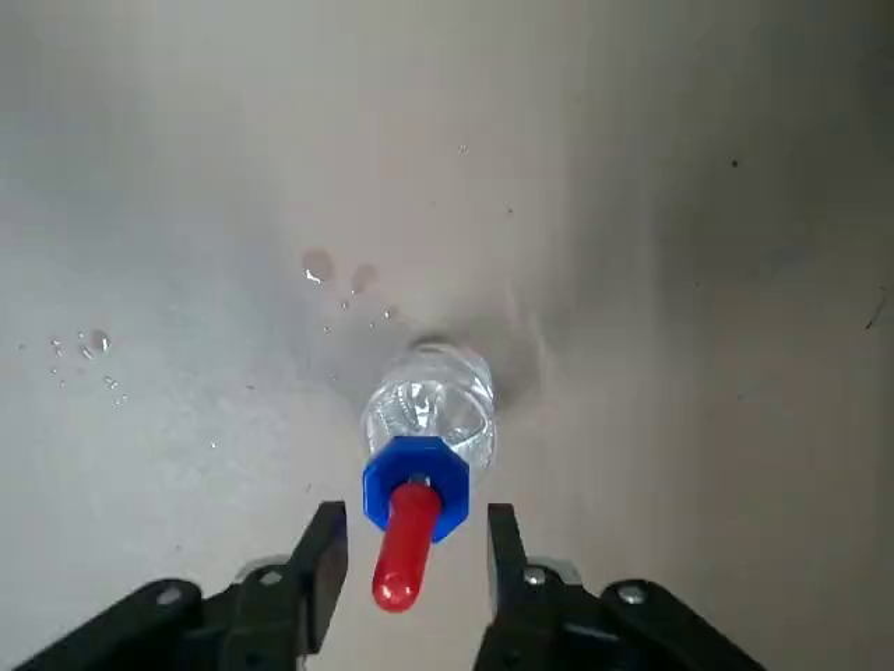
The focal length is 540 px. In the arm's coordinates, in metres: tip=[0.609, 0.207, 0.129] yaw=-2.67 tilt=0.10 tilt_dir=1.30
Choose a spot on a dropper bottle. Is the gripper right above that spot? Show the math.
Dropper bottle: pixel (426, 435)
Where the gripper would land: (419, 527)
Gap right in the image ≈ -0.002 m
Gap up in the image ≈ 0.014 m
Image right, in the arm's axes = (cos(yaw), sin(yaw)) = (cos(-2.67), sin(-2.67)) = (-0.891, -0.454)
Image up, in the arm's axes = (-sin(yaw), cos(yaw)) = (0.454, -0.891)
Move = gap right × image right + gap up × image up = -0.002 × (-0.891, -0.454) + 0.014 × (0.454, -0.891) = (0.008, -0.012) m
New position = tip + move = (0.609, 0.207) + (0.008, -0.012) = (0.617, 0.195) m
Length of the move = √(0.008² + (-0.012)²) = 0.014 m
Lined up (within 0.02 m)? 0.014 < 0.02, so yes
